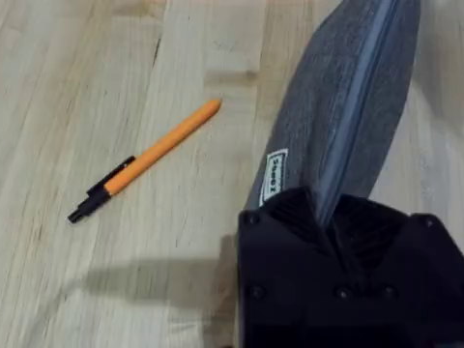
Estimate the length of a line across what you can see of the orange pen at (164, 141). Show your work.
Actual size: about 14.5 cm
Opposite edges: (68, 219), (218, 99)
Apparent size = sqrt((218 - 68)^2 + (219 - 99)^2) = 192 px
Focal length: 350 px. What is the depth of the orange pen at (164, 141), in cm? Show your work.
Distance = focal length * actual size / apparent size = 350 * 14.5 / 192 = 26.4 cm
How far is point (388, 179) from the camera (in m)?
0.279
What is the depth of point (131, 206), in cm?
26.4
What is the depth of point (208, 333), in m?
0.238
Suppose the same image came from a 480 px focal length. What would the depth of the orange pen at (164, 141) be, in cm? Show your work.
Distance = focal length * actual size / apparent size = 480 * 14.5 / 192 = 36.2 cm
